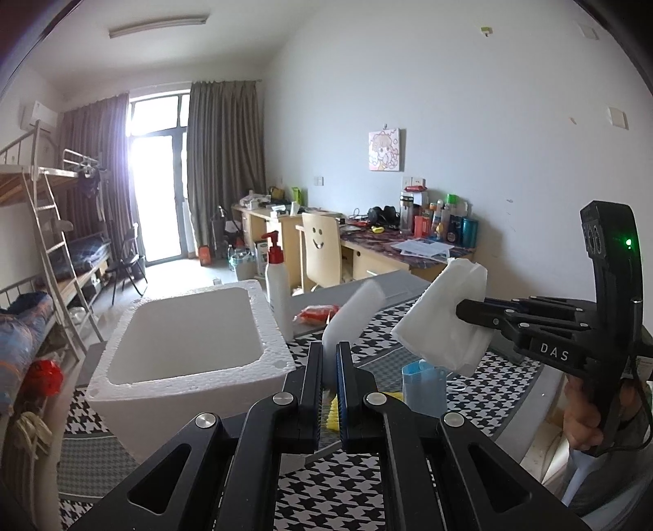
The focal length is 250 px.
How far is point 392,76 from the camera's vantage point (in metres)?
1.22

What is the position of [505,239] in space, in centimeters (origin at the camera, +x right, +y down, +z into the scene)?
(86.9, -21.9, 99.9)

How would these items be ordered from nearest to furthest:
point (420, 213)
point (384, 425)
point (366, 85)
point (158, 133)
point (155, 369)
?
point (384, 425)
point (155, 369)
point (420, 213)
point (366, 85)
point (158, 133)

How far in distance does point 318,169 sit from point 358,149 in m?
0.63

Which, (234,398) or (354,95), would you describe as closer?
(234,398)

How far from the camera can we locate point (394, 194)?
5.116ft

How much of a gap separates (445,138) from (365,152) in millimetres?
684

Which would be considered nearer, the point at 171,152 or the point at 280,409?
the point at 280,409

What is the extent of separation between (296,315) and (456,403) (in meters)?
0.35

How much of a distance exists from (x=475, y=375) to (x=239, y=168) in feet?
12.51

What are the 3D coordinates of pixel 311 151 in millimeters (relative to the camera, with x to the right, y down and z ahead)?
(-177, -1343, 2291)

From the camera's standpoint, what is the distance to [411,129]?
1.28 metres

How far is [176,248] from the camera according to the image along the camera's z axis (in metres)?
3.28

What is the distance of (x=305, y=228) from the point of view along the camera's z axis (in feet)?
4.73

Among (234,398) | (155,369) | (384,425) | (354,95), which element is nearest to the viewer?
(384,425)

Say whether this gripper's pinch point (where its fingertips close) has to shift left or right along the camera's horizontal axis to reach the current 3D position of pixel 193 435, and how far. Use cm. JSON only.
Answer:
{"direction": "left", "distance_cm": 3.9}

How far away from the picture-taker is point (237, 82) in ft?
8.80

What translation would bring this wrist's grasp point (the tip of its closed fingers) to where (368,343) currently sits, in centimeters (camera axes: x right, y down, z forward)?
(7.2, 7.2, 31.6)

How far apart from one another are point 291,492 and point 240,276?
256.2cm

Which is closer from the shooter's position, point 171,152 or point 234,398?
point 234,398

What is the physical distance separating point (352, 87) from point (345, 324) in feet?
7.05

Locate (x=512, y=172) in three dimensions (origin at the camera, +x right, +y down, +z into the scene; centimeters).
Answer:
(87.4, -53.0, 86.9)

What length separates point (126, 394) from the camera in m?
0.12

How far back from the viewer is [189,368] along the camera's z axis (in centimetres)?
27.4

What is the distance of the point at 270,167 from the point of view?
3222 millimetres

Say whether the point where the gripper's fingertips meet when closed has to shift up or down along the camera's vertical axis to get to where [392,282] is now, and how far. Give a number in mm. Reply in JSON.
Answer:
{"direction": "up", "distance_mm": 41}

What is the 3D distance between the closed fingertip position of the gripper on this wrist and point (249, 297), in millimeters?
158
